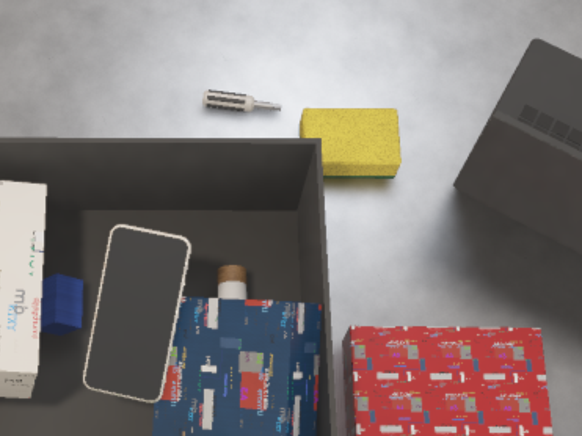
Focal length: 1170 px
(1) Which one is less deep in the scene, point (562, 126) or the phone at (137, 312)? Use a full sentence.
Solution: Of point (562, 126) and the phone at (137, 312), the lower depth value goes to the phone at (137, 312).
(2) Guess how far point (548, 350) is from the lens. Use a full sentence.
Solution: The distance between the camera and point (548, 350) comes out to 124 cm.
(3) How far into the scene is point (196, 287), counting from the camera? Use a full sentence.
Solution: In this image, the depth of point (196, 287) is roughly 123 cm.
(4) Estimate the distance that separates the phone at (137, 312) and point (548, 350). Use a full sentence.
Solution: distance from the phone at (137, 312) to point (548, 350) is roughly 45 cm
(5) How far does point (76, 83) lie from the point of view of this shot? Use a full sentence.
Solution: Seen from the camera, point (76, 83) lies at a depth of 131 cm.
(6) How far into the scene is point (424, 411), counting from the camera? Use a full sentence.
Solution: Point (424, 411) lies at roughly 115 cm from the camera.
